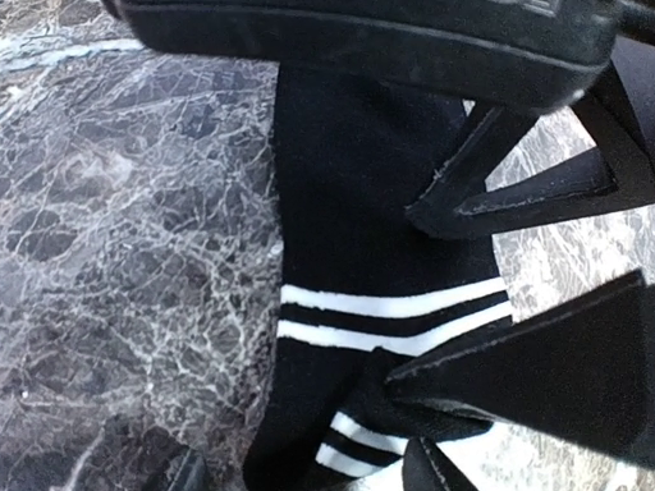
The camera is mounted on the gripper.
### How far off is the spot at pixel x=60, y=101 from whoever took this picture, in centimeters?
11.1 cm

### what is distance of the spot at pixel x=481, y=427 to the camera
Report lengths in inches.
4.8 in

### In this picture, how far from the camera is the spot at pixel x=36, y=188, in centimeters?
10.2 cm

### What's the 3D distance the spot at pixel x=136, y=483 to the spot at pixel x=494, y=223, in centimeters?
11.1 cm

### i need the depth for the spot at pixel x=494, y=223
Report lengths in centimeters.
10.7 cm

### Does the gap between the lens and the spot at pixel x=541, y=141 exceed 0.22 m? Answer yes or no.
no

